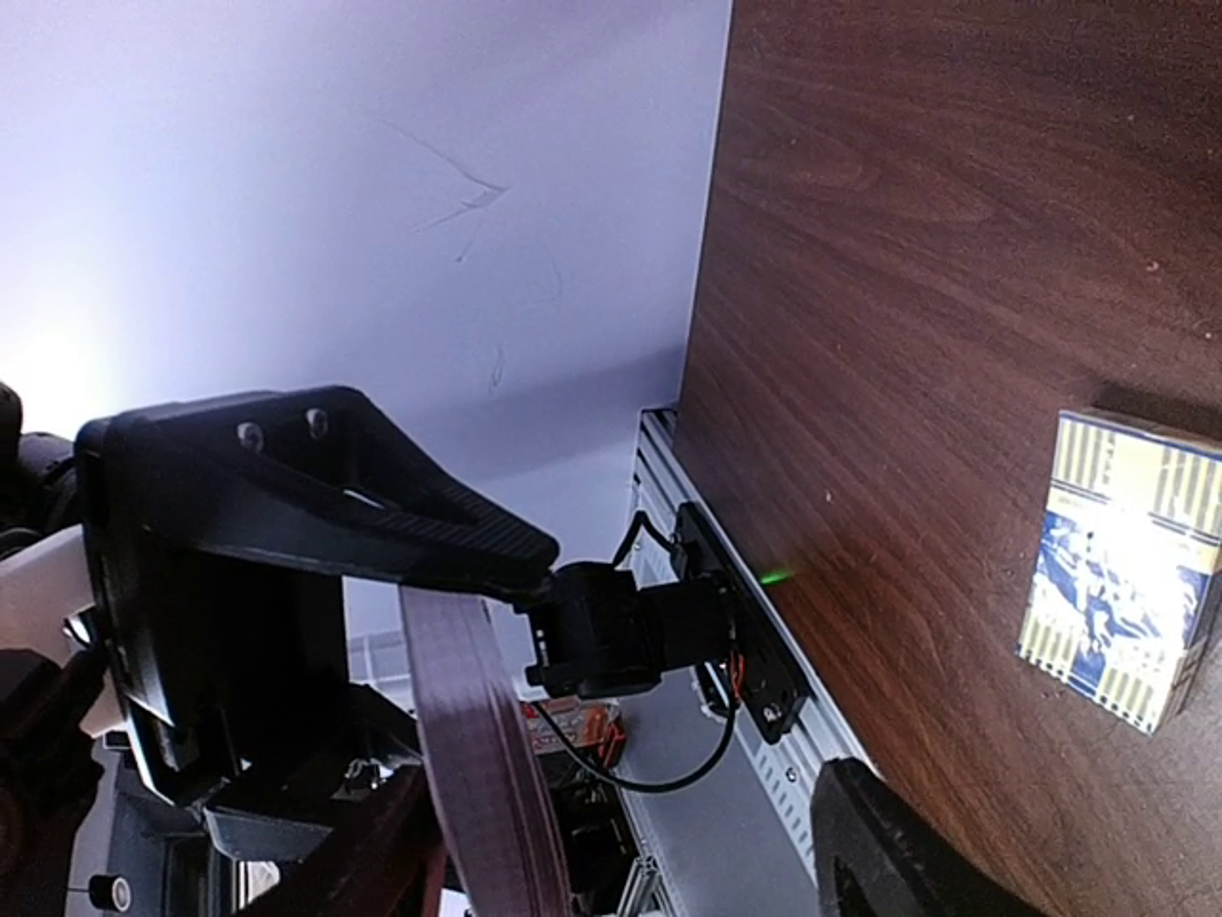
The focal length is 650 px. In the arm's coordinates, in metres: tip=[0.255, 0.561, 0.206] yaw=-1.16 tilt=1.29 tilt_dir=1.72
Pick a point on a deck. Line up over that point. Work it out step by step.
Deck: at (478, 763)
Going straight down, the gripper lands at: (1173, 603)
Offset right in the picture: about 0.008 m (measured in the arm's xy plane; from this camera angle, the point appears left of the landing spot)
Offset up in the picture: about 0.017 m (measured in the arm's xy plane; from this camera angle, the point appears below the landing spot)
Picture right, in the arm's axes = (cos(yaw), sin(yaw)) = (cos(-1.16), sin(-1.16)) = (0.399, -0.917)
Picture up, in the arm's axes = (-sin(yaw), cos(yaw)) = (0.917, 0.399)
Move = offset right * picture right + offset up * picture up = 0.008 * (0.399, -0.917) + 0.017 * (0.917, 0.399) = (0.019, -0.001) m
Goal = tip + move = (0.255, 0.561) + (0.019, -0.001) = (0.274, 0.560) m
Length of the move = sqrt(0.019^2 + (-0.001)^2) = 0.019 m
Lined up before moving (within 0.02 m)? 0.019 < 0.02, so yes
